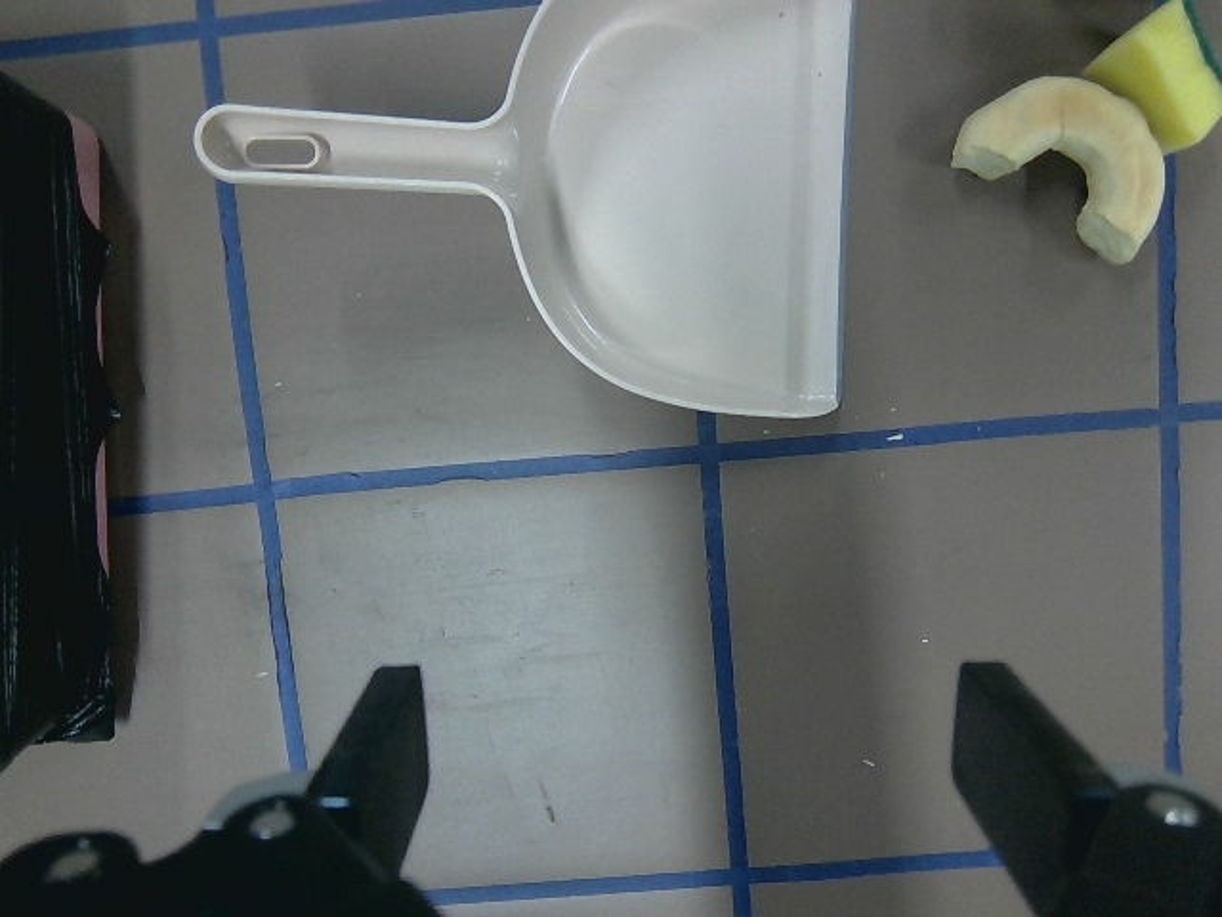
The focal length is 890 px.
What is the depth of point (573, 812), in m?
0.494
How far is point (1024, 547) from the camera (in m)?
0.471
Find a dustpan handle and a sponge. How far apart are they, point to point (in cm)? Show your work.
Dustpan handle: pixel (249, 144), depth ≈ 37.6 cm
Sponge: pixel (1159, 65), depth ≈ 40.2 cm
Gap across the image ≈ 40.4 cm
Depth gap = 40.2 - 37.6 = 2.6 cm
Straight-line distance = sqrt(gap across the image^2 + depth gap^2) = sqrt(40.4^2 + 2.6^2) = 40.5 cm
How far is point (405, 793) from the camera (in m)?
0.125
